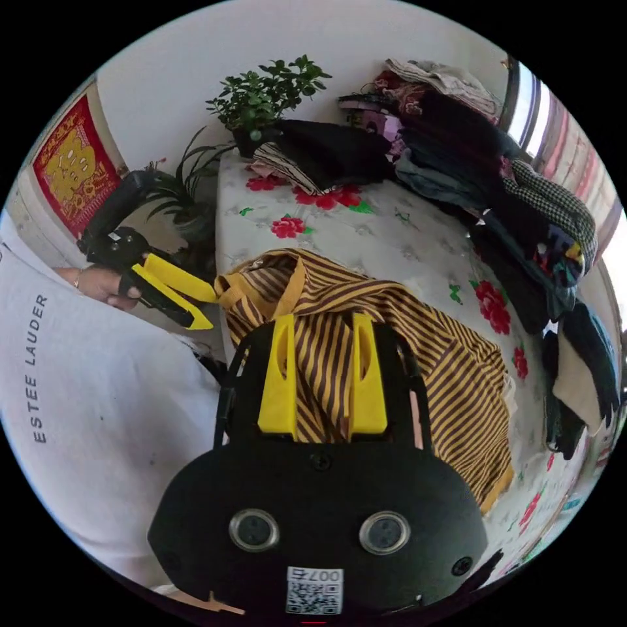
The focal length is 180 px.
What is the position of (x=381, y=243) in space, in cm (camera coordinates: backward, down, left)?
(-44.5, -20.1, -17.7)

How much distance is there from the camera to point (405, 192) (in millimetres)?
578

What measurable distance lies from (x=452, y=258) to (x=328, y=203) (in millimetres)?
418

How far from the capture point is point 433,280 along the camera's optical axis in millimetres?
403

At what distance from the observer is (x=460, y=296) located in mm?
390

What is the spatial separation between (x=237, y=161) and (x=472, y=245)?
1107mm

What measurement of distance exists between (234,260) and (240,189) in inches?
14.78

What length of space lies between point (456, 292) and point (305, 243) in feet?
1.351

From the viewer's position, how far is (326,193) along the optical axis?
1.755 ft

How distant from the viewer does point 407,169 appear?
523 millimetres

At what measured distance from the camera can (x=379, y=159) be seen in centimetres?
52.1

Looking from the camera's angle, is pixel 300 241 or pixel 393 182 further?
pixel 393 182

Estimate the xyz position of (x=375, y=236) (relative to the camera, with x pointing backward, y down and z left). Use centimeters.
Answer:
(-45.4, -22.3, -16.3)

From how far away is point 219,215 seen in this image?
48.3 cm

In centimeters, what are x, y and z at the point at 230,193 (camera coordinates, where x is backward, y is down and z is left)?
(-53.8, -45.6, 30.6)

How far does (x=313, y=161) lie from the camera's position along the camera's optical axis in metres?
0.461

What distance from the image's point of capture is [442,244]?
46.7 centimetres

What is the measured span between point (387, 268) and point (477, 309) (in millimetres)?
277

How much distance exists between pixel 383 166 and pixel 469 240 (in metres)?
0.432
